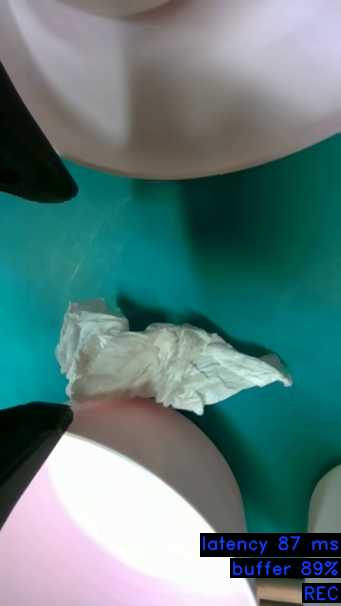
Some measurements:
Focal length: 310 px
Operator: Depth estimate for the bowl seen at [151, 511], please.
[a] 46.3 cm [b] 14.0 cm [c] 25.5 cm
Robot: b
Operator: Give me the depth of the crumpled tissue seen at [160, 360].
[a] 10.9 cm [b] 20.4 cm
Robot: a
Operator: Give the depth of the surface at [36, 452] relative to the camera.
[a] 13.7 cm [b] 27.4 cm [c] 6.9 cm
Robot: c
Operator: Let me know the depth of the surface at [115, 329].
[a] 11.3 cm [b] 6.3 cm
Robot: a
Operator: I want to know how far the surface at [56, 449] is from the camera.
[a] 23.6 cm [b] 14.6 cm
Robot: b
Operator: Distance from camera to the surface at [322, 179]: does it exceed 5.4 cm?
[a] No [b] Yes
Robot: b
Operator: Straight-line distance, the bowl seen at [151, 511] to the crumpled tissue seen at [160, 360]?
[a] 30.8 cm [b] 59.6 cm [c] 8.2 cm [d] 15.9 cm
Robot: c
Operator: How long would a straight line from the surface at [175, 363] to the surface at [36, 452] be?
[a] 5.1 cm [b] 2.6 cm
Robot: a
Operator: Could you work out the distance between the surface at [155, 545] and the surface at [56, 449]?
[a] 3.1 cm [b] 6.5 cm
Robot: b
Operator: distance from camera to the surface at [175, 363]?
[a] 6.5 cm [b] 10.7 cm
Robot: b
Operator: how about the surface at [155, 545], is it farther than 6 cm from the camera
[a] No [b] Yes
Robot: b
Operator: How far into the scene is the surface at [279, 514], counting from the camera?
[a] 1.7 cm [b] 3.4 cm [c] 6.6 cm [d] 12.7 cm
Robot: d
